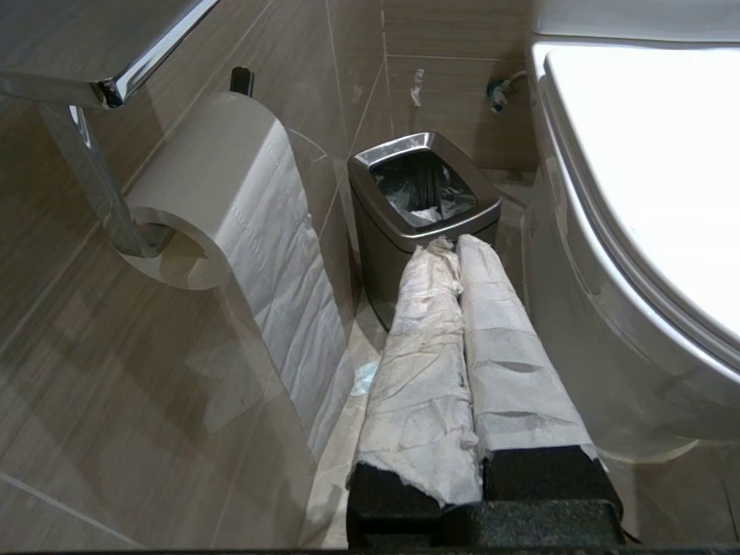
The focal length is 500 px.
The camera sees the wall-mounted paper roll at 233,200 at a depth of 11 inches.
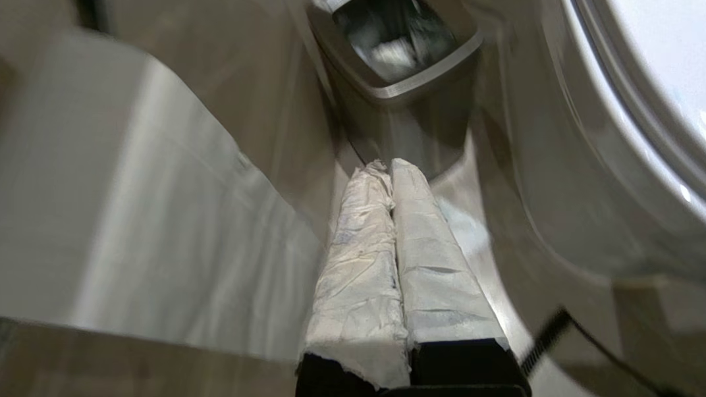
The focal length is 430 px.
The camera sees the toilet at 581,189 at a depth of 22 inches.
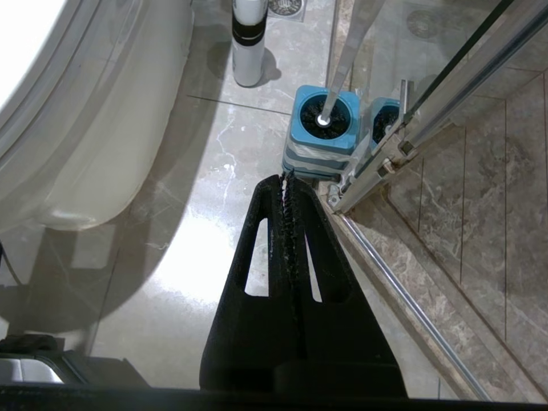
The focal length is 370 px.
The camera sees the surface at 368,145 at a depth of 20 inches.
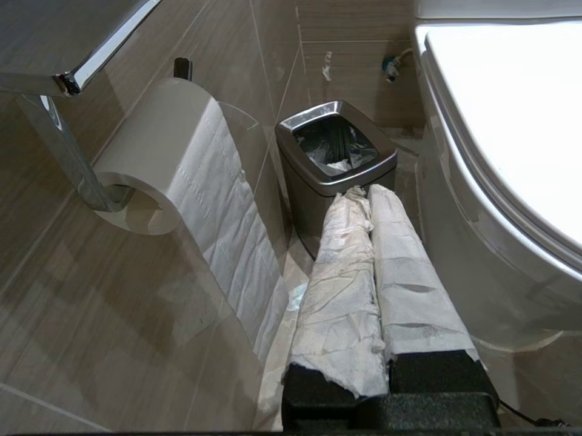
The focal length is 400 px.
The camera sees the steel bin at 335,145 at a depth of 33 inches.
